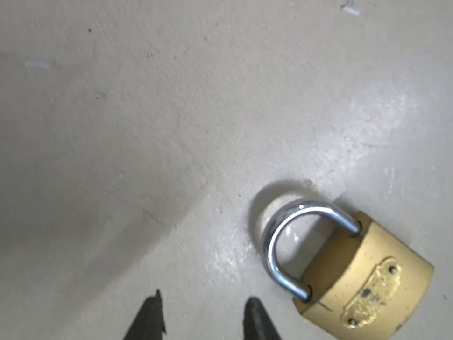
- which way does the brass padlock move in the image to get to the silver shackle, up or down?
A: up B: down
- A: up
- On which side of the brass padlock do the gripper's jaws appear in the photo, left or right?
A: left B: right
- A: left
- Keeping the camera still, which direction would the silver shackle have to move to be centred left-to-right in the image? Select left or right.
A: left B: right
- A: left
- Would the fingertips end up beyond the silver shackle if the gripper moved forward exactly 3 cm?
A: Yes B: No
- B: No
